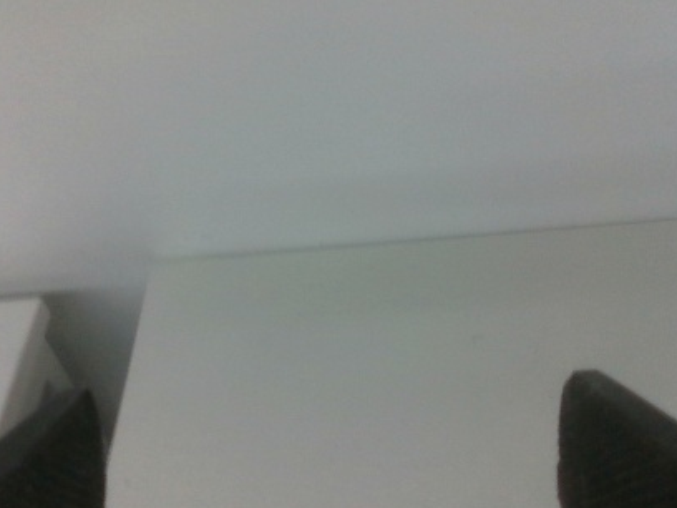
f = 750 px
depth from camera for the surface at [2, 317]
~682 mm.
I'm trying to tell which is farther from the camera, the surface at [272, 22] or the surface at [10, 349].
The surface at [10, 349].
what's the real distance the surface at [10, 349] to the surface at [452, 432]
~385 mm.
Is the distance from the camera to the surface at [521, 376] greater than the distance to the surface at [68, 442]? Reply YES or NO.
YES.
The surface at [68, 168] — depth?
~619 mm.
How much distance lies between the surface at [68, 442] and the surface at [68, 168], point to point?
~557 mm.
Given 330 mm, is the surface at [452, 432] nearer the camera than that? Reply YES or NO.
NO.
